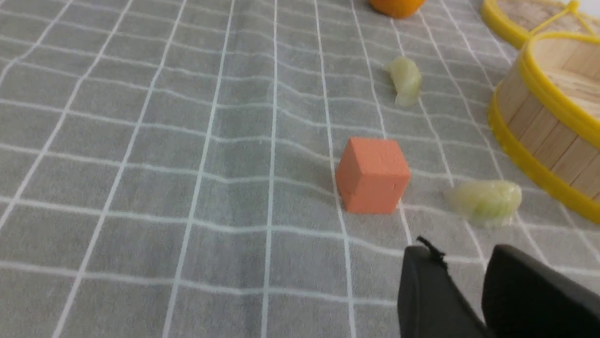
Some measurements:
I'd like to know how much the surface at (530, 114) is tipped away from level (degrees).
88
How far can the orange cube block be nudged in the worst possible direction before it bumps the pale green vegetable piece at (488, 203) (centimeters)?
5.1
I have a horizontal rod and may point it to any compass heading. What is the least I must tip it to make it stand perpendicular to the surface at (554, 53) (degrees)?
24
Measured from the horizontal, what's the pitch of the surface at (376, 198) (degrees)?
85
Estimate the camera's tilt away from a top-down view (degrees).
48
